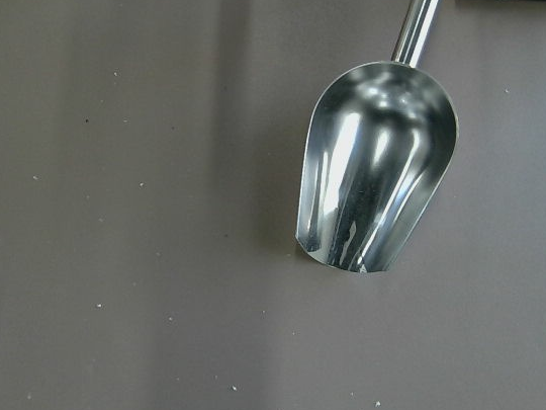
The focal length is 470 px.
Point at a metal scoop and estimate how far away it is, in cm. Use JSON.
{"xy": [381, 140], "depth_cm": 32.6}
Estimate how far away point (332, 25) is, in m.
0.364
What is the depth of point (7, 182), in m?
0.368
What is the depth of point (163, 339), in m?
0.345
